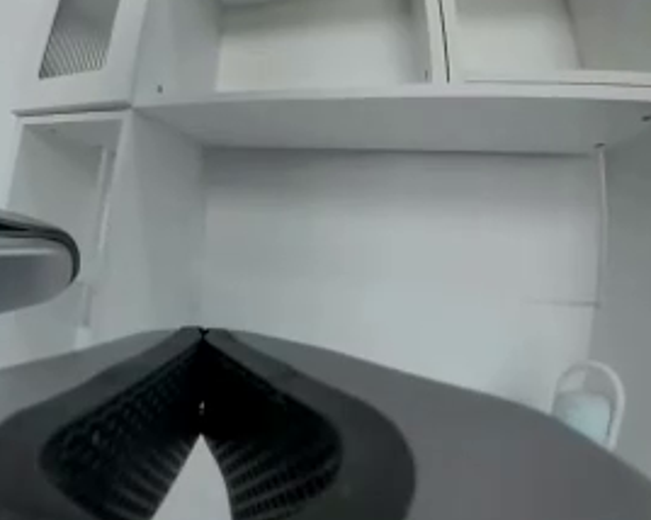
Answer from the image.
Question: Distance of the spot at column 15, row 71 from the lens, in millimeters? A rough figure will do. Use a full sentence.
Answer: As far as I can tell, the spot at column 15, row 71 is 800 millimeters from the camera.

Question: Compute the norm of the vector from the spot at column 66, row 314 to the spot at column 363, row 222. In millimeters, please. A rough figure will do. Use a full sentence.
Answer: The spot at column 363, row 222 lies at a distance from the spot at column 66, row 314 of about 595 millimeters.

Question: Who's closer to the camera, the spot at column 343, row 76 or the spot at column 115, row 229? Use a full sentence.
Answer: When the spot at column 343, row 76 and the spot at column 115, row 229 are compared by distance to the camera, the closer is the spot at column 115, row 229.

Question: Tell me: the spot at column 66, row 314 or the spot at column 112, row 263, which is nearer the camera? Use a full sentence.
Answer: Weighing the spot at column 66, row 314 against the spot at column 112, row 263 for camera distance, the nearer is the spot at column 112, row 263.

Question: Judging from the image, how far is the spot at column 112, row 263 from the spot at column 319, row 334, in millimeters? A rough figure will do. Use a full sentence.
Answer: The 3D distance between the spot at column 112, row 263 and the spot at column 319, row 334 comes to 369 millimeters.

